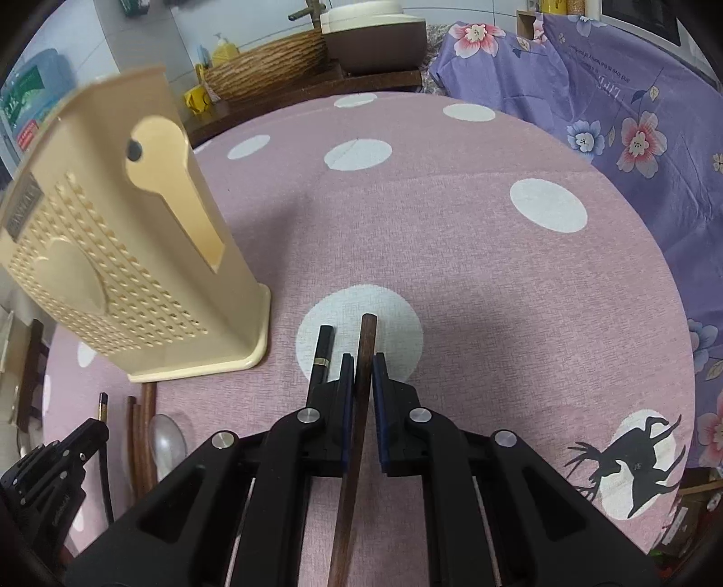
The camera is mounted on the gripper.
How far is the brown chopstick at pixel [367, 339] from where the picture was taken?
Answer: 0.138 meters
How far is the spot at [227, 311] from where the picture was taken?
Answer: 0.123 meters
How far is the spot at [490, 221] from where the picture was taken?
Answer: 0.181 meters
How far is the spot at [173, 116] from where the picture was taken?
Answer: 0.085 meters
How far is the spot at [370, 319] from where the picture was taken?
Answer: 0.146 meters
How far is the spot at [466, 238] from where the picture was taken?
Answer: 0.176 meters
